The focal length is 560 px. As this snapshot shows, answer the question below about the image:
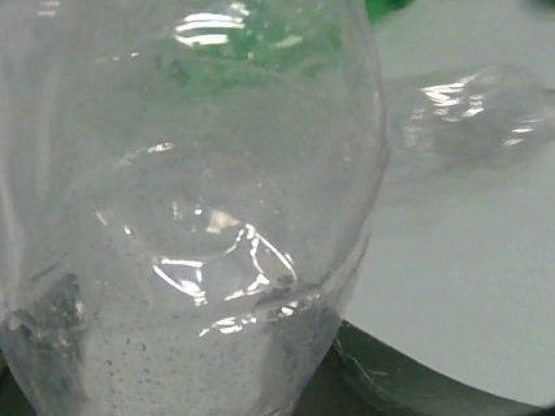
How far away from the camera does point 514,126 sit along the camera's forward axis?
11.75 inches

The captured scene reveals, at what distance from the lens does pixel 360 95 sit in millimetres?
355

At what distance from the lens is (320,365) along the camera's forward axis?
4.03 inches

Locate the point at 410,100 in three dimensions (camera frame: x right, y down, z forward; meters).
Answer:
(0.070, -0.058, 0.317)

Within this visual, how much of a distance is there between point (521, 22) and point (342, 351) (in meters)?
0.29

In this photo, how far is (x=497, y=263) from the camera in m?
0.32

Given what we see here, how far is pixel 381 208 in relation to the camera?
34.6 centimetres

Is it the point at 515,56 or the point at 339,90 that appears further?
the point at 339,90

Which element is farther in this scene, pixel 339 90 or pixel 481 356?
pixel 339 90

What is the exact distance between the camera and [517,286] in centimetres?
32.1

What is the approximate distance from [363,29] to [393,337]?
189mm

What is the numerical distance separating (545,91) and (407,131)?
0.07 metres

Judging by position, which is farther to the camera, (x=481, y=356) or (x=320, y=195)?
(x=320, y=195)

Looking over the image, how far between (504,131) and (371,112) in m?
0.08

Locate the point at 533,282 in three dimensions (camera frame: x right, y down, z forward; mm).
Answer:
(134, 40, 319)

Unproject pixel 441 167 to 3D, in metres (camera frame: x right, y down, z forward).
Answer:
(0.091, -0.023, 0.336)

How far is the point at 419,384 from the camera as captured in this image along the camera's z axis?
0.264ft

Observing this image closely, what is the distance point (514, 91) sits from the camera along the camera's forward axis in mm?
298

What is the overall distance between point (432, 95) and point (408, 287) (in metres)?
0.11

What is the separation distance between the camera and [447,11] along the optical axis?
1.129ft

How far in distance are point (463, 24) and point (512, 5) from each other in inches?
1.01
